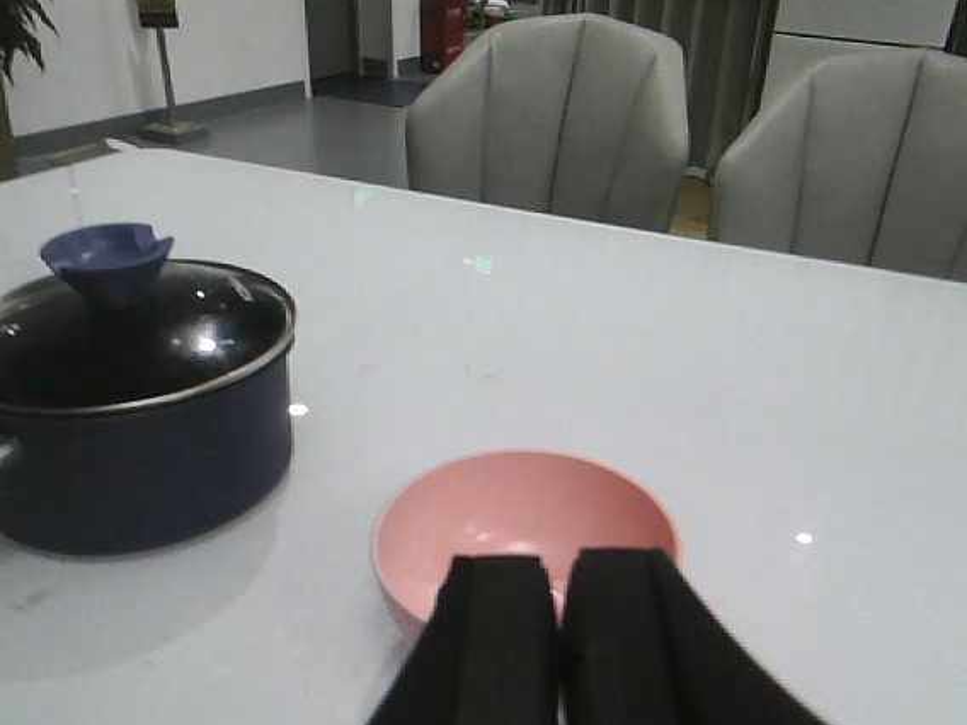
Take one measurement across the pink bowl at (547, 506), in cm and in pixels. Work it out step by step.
Real size ≈ 13.4 cm
Edges: (374, 555), (661, 508)
Apparent size = √((661 − 374)² + (555 − 508)²) = 291 px
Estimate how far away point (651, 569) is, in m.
0.109
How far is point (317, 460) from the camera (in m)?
0.508
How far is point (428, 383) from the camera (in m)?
0.601
